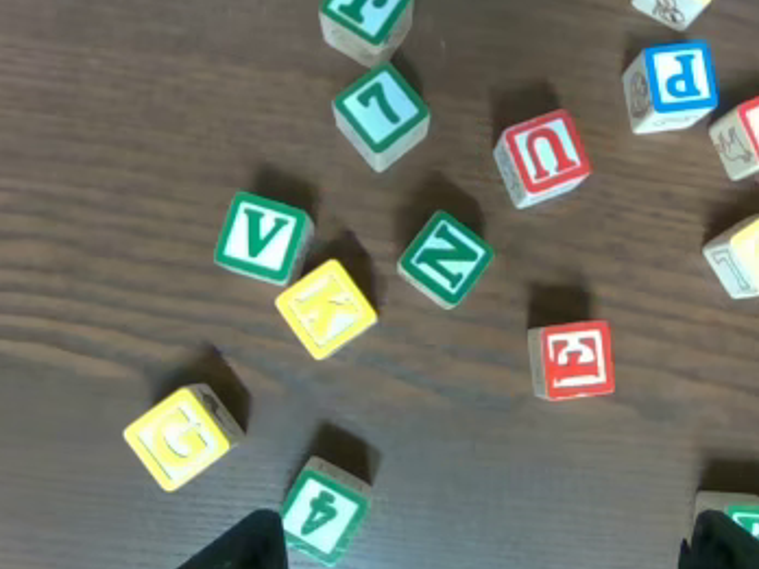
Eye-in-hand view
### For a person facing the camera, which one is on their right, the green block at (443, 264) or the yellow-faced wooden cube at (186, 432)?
The yellow-faced wooden cube.

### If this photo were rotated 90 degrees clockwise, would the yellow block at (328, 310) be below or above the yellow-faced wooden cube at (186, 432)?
Below.

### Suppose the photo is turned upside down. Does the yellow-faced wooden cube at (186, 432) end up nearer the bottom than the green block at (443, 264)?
No.

